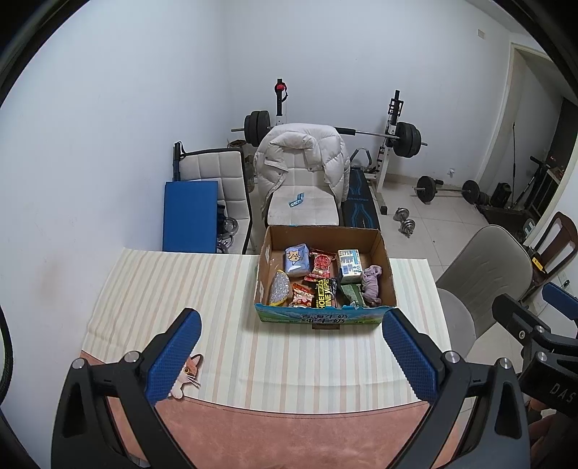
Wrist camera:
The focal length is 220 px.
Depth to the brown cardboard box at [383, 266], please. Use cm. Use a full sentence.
The brown cardboard box at [383, 266] appears at a camera distance of 54.2 cm.
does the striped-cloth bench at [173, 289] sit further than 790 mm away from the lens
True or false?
False
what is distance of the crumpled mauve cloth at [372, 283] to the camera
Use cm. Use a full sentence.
Along the camera's viewing axis, the crumpled mauve cloth at [372, 283] is 52.8 cm out.
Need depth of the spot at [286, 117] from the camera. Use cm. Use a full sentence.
The camera is separated from the spot at [286, 117] by 159.0 cm.
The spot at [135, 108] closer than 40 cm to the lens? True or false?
False
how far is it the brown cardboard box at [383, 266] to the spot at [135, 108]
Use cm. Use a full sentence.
The distance of the brown cardboard box at [383, 266] from the spot at [135, 108] is about 102.4 cm.
